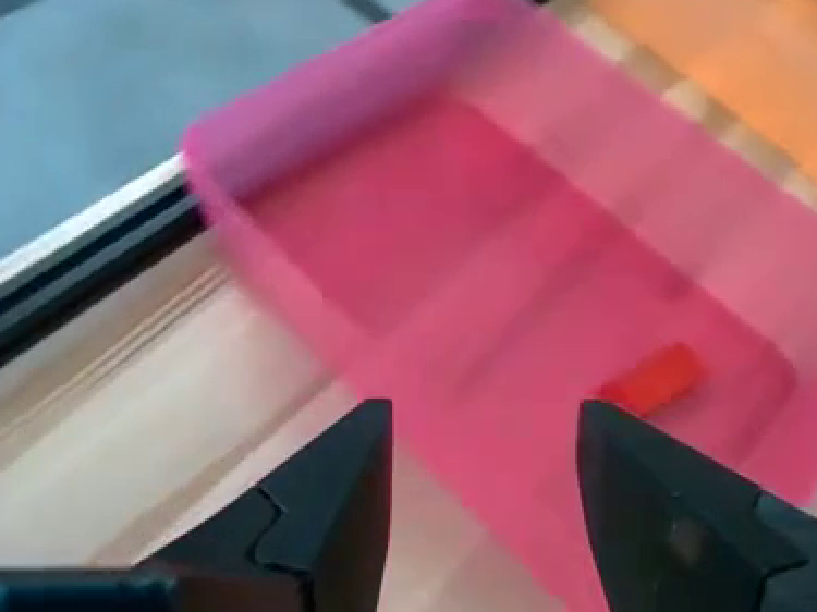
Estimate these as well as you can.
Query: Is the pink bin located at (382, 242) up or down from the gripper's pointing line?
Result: Down
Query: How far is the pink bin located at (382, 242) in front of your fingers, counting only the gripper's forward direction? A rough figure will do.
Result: 23 centimetres
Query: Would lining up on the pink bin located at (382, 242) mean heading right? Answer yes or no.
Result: No
